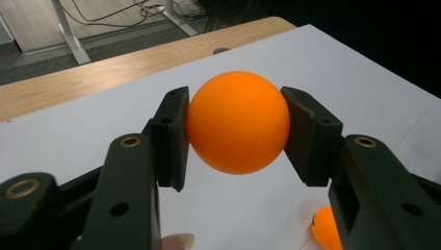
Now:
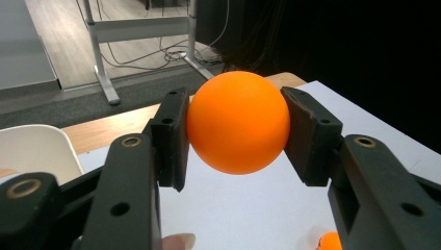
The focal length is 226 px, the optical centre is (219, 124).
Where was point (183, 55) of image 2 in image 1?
[161, 9]
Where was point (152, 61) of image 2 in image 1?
[126, 18]
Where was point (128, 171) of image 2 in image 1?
on the gripper
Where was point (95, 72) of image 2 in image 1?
[60, 31]
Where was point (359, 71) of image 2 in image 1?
[355, 18]
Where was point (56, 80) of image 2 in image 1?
[13, 42]
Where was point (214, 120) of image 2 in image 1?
moved
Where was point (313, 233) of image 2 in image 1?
[305, 207]
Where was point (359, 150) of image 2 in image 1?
on the gripper
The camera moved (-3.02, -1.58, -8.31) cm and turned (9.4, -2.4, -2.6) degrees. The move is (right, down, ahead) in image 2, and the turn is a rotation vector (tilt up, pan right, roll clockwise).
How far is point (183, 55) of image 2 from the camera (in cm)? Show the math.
Same point in image 1: (161, 9)
Lens distortion: small
With the camera's turn undone = (161, 9) rotated by (-9.4, 2.4, 2.6) degrees = (179, 51)
Shift in x = 179 - 183 = -4 px, too small to triangulate
Depth by eye ≈ 217.9 cm
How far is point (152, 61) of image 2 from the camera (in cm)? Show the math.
Same point in image 1: (126, 18)
Lens distortion: small
With the camera's turn undone = (126, 18) rotated by (-9.4, 2.4, 2.6) degrees = (146, 58)
Shift in x = 146 - 152 = -6 px, too small to triangulate
Depth by eye ≈ 206.5 cm
